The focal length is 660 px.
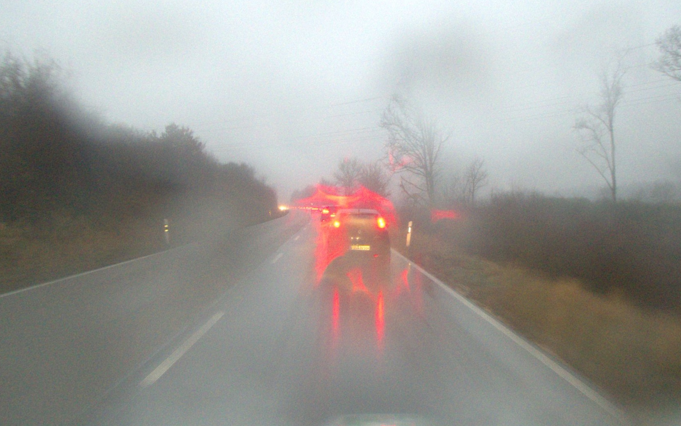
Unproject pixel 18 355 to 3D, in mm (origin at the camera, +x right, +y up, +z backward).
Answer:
(-3238, -1371, -6738)

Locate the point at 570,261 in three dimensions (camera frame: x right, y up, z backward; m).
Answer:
(5.80, -1.17, -16.42)

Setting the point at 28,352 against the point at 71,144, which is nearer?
the point at 28,352

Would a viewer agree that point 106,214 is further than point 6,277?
Yes

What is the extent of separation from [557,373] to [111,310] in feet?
20.9

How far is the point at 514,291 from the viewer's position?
1113 cm

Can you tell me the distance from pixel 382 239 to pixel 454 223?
20003 millimetres

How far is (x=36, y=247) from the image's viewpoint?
63.1ft

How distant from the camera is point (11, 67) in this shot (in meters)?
22.3

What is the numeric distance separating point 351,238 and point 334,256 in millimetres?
580

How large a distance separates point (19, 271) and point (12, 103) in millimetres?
9934

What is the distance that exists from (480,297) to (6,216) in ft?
52.0

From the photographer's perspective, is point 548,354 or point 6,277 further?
point 6,277

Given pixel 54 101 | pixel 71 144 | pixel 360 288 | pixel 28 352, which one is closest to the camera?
pixel 28 352

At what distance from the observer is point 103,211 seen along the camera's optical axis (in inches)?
1169

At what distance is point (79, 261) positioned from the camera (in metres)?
17.1

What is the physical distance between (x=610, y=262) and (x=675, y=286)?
105 inches

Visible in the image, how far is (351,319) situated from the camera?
53.0 ft

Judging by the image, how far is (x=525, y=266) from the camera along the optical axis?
19987 millimetres

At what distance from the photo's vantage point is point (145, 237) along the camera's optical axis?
2903 cm

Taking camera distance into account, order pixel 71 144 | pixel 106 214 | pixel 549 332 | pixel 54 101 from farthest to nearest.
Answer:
1. pixel 106 214
2. pixel 71 144
3. pixel 54 101
4. pixel 549 332

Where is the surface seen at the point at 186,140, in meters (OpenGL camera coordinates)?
(-12.63, 5.64, -54.21)

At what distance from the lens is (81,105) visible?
26045 millimetres
